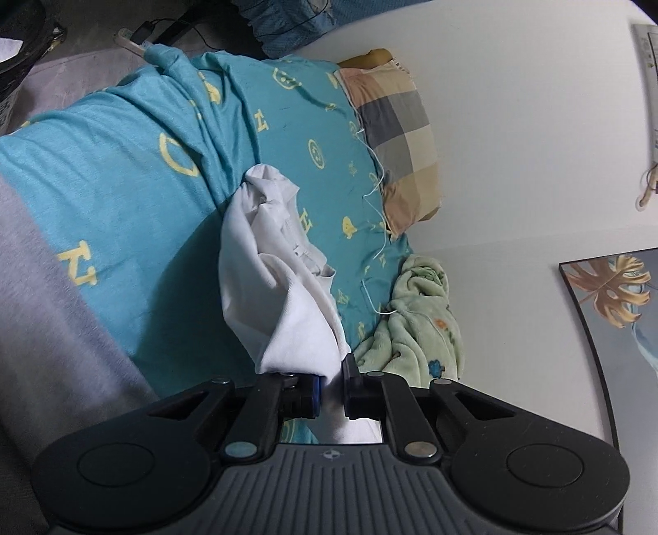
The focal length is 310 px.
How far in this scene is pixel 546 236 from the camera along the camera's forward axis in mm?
1406

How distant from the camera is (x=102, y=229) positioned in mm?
222

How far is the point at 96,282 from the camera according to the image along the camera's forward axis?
215 mm

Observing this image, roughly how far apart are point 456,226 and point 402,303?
87.5 centimetres

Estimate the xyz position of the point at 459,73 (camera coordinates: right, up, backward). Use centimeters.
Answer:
(57.5, 96.4, -104.1)

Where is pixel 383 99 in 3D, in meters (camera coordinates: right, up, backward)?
(0.197, 0.716, -0.999)

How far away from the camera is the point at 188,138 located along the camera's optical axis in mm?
305

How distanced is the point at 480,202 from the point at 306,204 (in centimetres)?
121.5

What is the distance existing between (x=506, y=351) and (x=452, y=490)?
118.9cm

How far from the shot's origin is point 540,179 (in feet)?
4.069

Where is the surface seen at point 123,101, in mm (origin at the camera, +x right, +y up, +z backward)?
(-231, 207, -234)

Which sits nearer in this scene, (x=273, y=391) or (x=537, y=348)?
(x=273, y=391)

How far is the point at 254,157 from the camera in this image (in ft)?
1.464

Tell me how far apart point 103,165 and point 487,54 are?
149.0 centimetres

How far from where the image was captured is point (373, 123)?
3.349 ft

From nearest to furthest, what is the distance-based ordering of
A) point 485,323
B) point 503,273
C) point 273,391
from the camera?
1. point 273,391
2. point 485,323
3. point 503,273

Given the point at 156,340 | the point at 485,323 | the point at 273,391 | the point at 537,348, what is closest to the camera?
the point at 273,391

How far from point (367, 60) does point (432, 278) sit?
0.935 m

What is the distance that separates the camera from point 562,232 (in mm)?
1367

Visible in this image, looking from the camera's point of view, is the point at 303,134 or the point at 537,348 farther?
the point at 537,348

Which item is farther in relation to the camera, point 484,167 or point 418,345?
point 484,167

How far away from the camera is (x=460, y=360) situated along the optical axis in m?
0.830

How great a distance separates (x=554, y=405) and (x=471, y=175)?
111.4 centimetres
